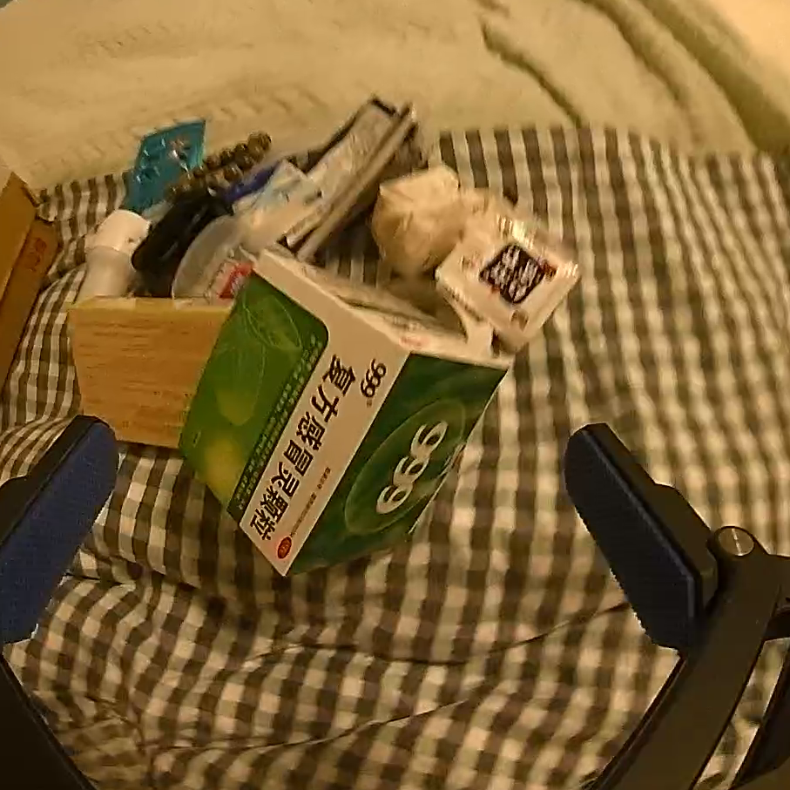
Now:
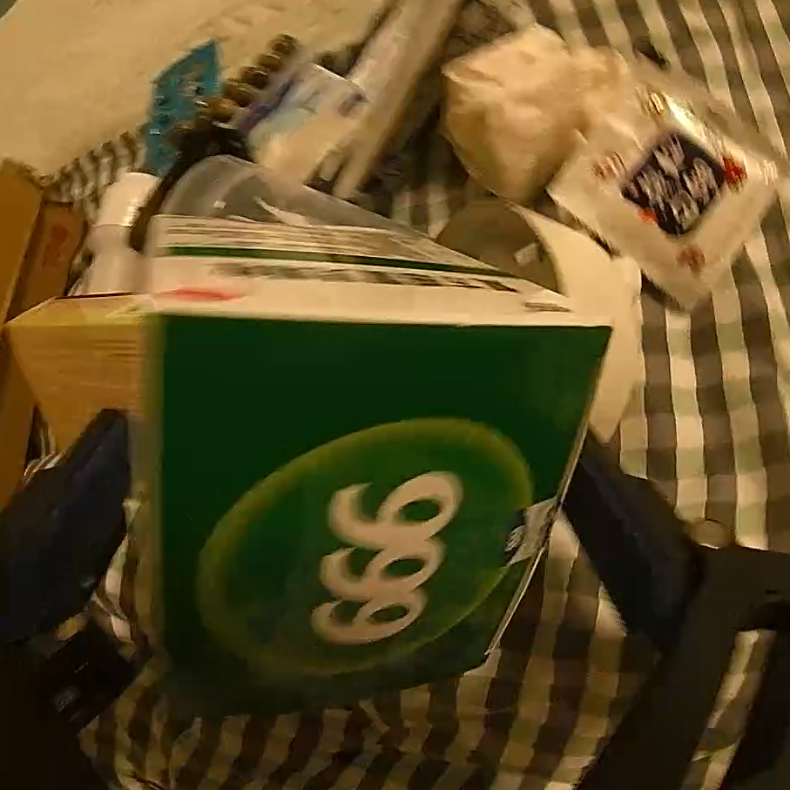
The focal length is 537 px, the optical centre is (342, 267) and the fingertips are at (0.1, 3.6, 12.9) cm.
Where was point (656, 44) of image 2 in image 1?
[519, 188]
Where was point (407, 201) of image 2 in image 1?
[335, 266]
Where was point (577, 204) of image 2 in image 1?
[451, 281]
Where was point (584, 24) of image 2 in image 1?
[474, 169]
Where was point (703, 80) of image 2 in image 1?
[545, 214]
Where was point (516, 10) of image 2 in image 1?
[431, 153]
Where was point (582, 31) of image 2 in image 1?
[472, 174]
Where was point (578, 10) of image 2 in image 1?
[472, 159]
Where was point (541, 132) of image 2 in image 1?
[434, 236]
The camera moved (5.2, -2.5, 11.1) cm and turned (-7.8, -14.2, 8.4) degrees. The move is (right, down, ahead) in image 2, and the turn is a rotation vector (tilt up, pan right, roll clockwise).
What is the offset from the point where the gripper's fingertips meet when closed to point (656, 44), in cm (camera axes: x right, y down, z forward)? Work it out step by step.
Match in image 1: (519, 188)
Lens distortion: too large to triangulate
Depth ≈ 20.3 cm
Right of the camera ≈ 14.6 cm
Down from the camera ≈ -10.4 cm
From the fingertips = (right, down, depth) − fingertips = (14.6, -10.4, 20.3) − (0.1, 3.6, 12.9) = (14.5, -14.0, 7.4) cm
Between the fingers? no
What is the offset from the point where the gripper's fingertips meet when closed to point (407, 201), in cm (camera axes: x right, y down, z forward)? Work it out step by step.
Match in image 1: (335, 266)
Lens distortion: small
Corrected for the turn = (335, 266) rotated by (7.8, 14.2, -8.4) degrees = (465, 182)
Parallax in x = 465 − 407 = 58 px
Pixels from centre = 465 − 342 = 123 px
Depth = (focal length × move right − pixels from centre × move ahead) / parallax = (537 × 5.2 − 123 × 11.1) / 58 = (2792.4 − 1365.3) / 58 = 1427.1 / 58 = 24.6 cm
Right of the camera = (x − centre x) × depth / focal length = (407 − 342) × 24.6 / 537 = 3.0 cm
Down from the camera = (y − centre y) × depth / focal length = (201 − 267) × 24.6 / 537 = -3.0 cm
From the fingertips = (right, down, depth) − fingertips = (3.0, -3.0, 24.6) − (0.1, 3.6, 12.9) = (2.9, -6.6, 11.7) cm
Between the fingers? no
